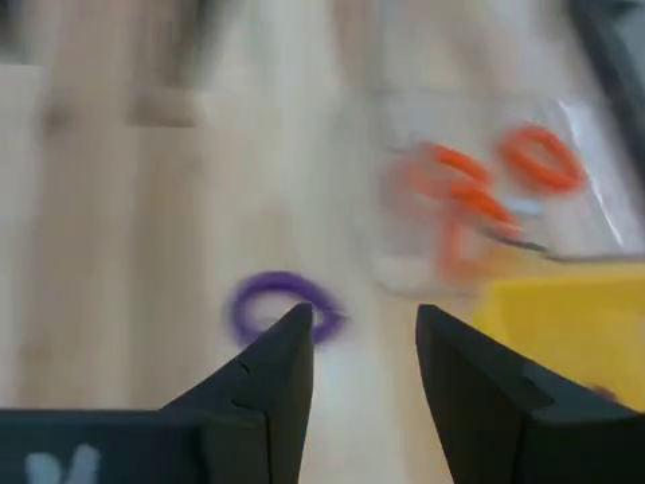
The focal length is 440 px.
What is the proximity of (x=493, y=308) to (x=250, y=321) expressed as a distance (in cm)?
11.1

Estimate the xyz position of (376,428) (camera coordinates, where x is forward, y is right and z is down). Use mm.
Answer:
(208, 26, 89)

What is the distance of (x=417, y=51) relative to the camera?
0.309 m

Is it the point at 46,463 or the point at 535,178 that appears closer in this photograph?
the point at 46,463

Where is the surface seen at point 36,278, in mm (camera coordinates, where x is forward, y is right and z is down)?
(195, -128, 17)

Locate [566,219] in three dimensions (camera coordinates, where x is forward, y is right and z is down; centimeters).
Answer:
(28.4, 16.0, -1.4)

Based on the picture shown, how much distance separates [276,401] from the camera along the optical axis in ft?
0.202

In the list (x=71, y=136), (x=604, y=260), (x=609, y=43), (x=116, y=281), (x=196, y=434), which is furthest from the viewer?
(x=609, y=43)

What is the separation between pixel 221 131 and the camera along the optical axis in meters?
0.247

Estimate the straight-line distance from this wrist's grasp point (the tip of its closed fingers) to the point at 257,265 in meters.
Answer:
0.122

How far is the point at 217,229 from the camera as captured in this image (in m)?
0.225

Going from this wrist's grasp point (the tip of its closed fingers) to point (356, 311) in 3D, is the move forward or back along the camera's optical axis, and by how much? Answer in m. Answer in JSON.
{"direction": "forward", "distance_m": 0.118}

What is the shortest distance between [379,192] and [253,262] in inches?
3.39

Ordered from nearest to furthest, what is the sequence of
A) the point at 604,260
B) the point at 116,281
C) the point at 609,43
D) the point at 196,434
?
the point at 196,434
the point at 116,281
the point at 604,260
the point at 609,43

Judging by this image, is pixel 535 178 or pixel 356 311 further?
pixel 535 178

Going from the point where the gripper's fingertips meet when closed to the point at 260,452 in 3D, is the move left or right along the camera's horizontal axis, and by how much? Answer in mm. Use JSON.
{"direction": "left", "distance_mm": 19}

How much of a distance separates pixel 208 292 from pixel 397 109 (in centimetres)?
16.8

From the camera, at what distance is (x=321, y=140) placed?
261mm

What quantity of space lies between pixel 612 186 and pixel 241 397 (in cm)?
33.2

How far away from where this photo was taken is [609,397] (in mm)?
241

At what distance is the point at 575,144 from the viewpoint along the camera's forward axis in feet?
1.027

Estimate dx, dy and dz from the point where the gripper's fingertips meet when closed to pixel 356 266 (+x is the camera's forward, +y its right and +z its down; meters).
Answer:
(0.127, 0.007, -0.006)

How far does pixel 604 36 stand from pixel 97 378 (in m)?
0.431

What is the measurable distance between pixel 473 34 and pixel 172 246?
0.896 ft

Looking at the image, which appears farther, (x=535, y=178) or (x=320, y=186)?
(x=535, y=178)

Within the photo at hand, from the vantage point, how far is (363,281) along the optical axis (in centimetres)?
23.4

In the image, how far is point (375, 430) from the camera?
0.679 ft
